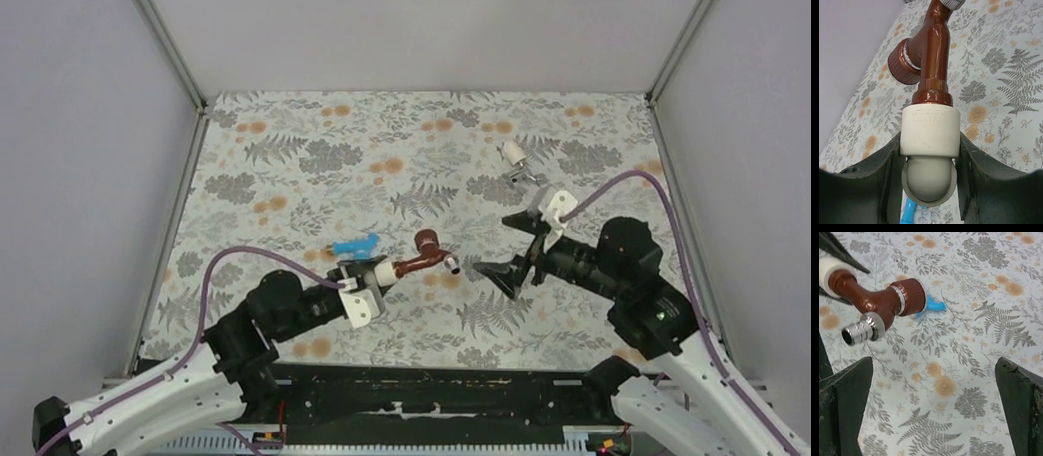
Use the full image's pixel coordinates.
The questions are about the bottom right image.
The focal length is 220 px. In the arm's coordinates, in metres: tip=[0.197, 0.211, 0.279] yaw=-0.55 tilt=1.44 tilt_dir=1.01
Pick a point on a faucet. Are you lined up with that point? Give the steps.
Faucet: at (880, 303)
Spot straight below the gripper: (931, 427)
Gap right in the picture ≈ -0.045 m
Gap up in the picture ≈ 0.060 m
Picture right, in the arm's axes = (cos(yaw), sin(yaw)) = (cos(-0.55), sin(-0.55)) = (0.853, -0.523)
Picture up, in the arm's axes = (-sin(yaw), cos(yaw)) = (0.523, 0.853)
Move = gap right * picture right + gap up * picture up = -0.045 * (0.853, -0.523) + 0.060 * (0.523, 0.853) = (-0.007, 0.075) m
New position = tip + move = (0.197, 0.211) + (-0.007, 0.075) = (0.190, 0.286) m
Distance to move = sqrt((-0.007)^2 + 0.075^2) = 0.075 m
Lined up (within 0.02 m)? 0.075 >= 0.02, so no
